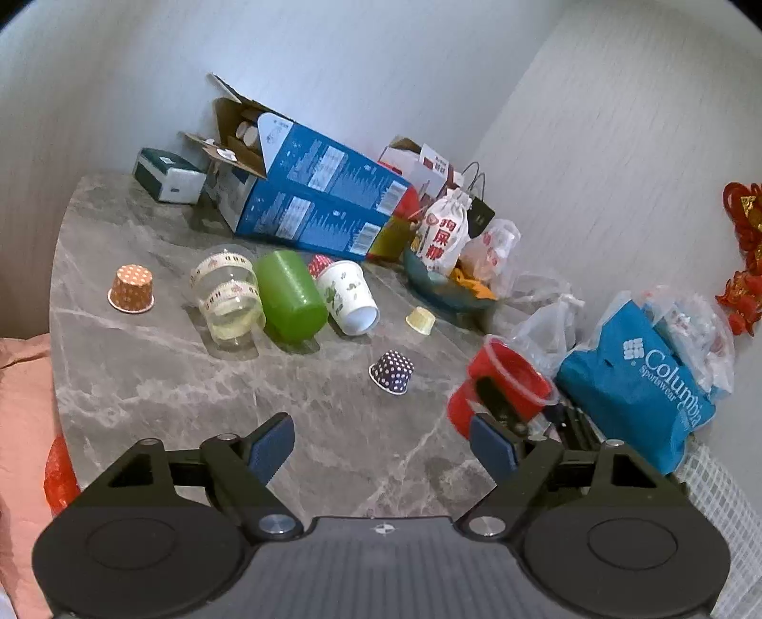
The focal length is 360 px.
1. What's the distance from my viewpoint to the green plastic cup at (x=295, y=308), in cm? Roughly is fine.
33 cm
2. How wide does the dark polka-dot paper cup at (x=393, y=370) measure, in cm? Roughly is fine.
4 cm
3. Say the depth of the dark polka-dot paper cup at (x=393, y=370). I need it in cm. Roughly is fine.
37 cm
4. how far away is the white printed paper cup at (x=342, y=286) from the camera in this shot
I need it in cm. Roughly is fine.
42 cm
